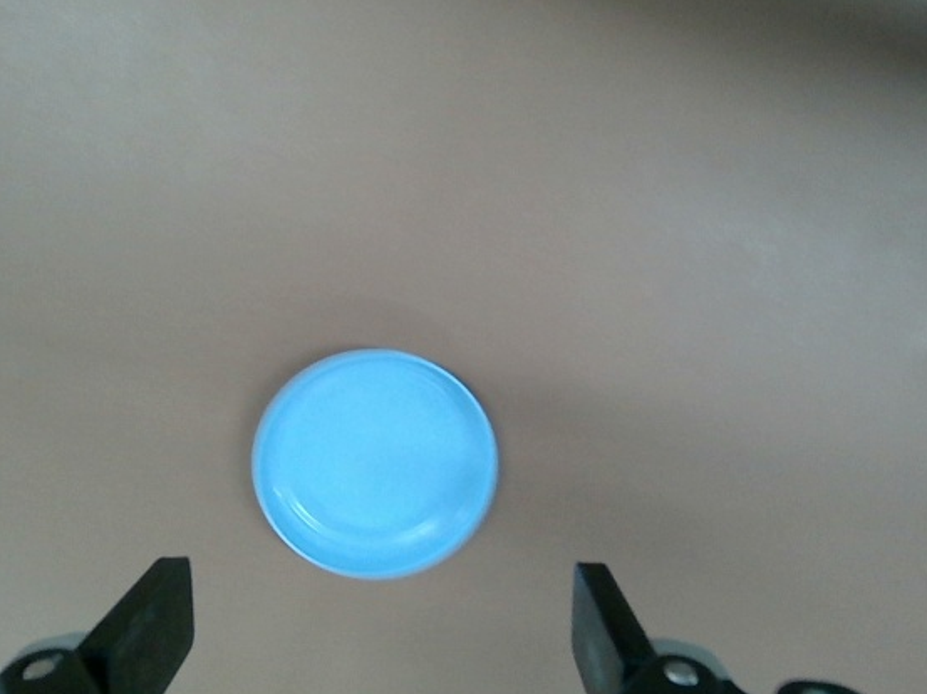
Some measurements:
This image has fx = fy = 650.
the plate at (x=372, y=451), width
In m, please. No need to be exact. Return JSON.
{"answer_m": 0.20}
